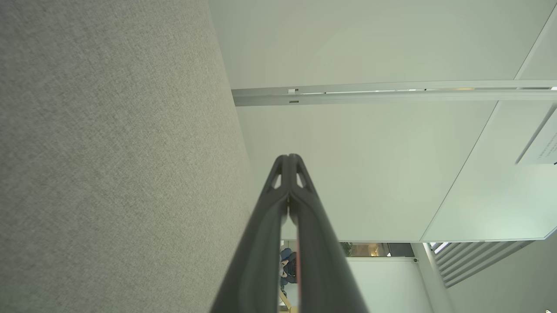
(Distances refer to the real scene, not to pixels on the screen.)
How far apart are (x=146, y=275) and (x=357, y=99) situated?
72.6 centimetres

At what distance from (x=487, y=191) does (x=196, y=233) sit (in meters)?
1.163

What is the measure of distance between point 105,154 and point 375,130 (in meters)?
0.809

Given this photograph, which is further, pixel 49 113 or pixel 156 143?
pixel 156 143

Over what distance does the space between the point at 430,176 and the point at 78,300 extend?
107.5cm

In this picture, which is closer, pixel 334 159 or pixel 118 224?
pixel 118 224

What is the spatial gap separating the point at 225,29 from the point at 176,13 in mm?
450

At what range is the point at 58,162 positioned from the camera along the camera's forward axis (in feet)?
0.409

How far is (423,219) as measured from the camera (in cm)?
107.5

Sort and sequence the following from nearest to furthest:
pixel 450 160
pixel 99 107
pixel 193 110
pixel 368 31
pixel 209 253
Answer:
pixel 99 107 < pixel 193 110 < pixel 209 253 < pixel 368 31 < pixel 450 160

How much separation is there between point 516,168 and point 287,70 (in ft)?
3.198

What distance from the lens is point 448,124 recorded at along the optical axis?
726 mm

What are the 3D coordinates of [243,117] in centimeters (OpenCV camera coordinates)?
(-14.0, -12.7, 83.7)

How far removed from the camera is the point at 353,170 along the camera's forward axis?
92.9 cm

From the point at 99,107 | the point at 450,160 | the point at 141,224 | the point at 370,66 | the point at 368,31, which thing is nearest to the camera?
the point at 99,107

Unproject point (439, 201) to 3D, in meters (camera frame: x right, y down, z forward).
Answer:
(0.753, 0.249, 0.974)

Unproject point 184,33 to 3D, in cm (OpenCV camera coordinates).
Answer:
(-11.4, -14.1, 25.5)

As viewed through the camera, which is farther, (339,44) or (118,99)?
(339,44)

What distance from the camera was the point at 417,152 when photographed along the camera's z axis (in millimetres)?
815

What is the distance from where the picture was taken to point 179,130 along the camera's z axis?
24.1 centimetres

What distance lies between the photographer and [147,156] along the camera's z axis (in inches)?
7.68

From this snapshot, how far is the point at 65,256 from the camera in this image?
130 mm

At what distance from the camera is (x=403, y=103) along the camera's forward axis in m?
0.707
